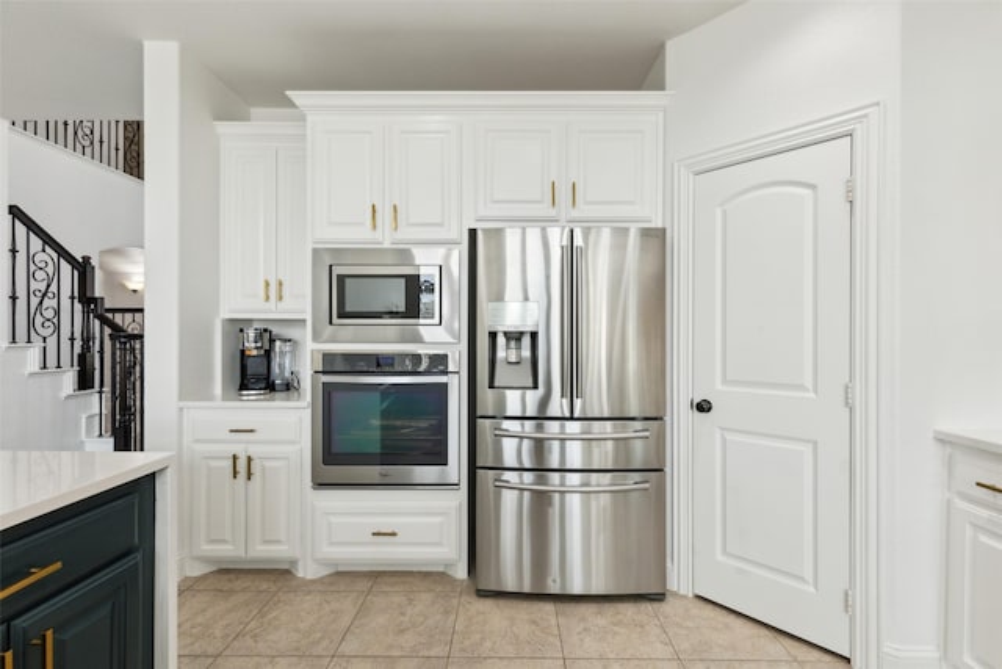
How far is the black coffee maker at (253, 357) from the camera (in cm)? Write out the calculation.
Edge pixels: (256, 326), (254, 396)
True size: about 40.7 cm
Size in the image = sqrt((256 - 254)^2 + (396 - 326)^2) = 70 px
Focal length: about 580 px
Distance = focal length * true size / size in the image = 580 * 40.7 / 70 = 337.2 cm
